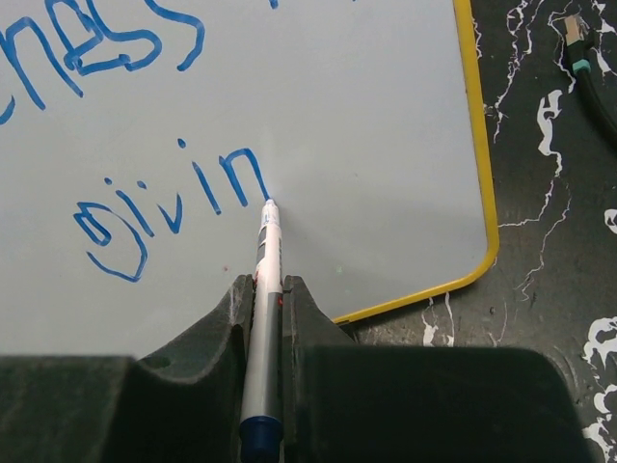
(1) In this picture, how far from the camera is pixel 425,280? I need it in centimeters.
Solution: 23.3 cm
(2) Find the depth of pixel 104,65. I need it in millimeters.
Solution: 162 mm
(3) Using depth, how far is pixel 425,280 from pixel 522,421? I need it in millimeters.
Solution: 208 mm
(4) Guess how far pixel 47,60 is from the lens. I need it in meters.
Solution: 0.160 m
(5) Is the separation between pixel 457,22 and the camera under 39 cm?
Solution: yep
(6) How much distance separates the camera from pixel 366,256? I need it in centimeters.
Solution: 22.1 cm
